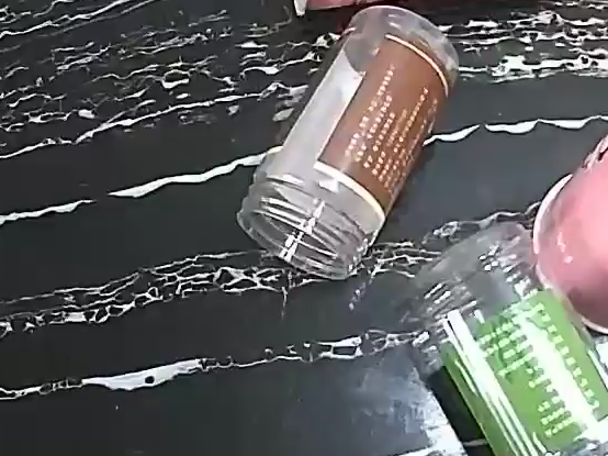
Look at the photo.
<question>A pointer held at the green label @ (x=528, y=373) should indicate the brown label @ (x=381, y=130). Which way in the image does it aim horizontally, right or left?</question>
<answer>left</answer>
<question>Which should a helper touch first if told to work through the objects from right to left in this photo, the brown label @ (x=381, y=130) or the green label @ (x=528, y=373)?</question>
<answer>the green label</answer>
